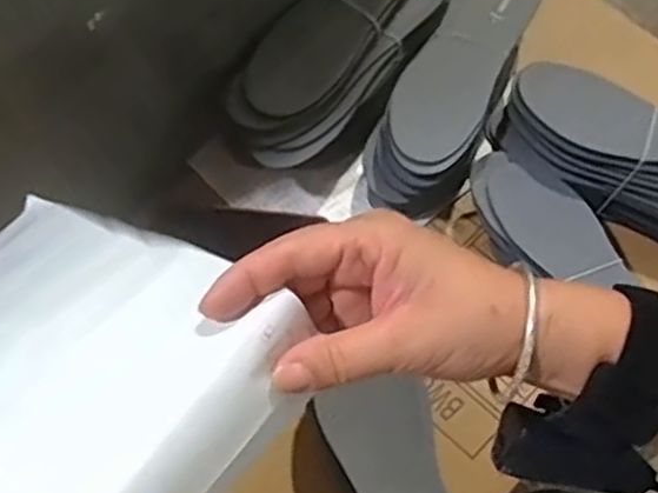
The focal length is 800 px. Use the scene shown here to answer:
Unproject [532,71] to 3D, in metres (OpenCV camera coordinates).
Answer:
(0.179, -0.150, 0.721)

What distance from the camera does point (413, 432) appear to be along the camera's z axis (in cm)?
59.1

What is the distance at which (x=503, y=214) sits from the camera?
72.7 cm

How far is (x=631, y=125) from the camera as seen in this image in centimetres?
72.1

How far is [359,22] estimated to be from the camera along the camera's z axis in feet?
2.489

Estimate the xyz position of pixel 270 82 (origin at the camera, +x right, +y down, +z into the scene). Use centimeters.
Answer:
(-5.3, -14.5, 74.2)

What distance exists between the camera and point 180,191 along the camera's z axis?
2.597 ft

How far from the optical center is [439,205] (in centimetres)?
79.2

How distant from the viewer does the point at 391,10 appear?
30.60 inches

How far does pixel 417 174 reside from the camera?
27.84 inches

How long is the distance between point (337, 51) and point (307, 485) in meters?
0.390

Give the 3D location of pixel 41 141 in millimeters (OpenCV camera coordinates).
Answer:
(-222, -78, 629)

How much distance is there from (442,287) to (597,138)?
0.466 metres

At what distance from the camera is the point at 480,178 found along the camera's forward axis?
73.9 cm
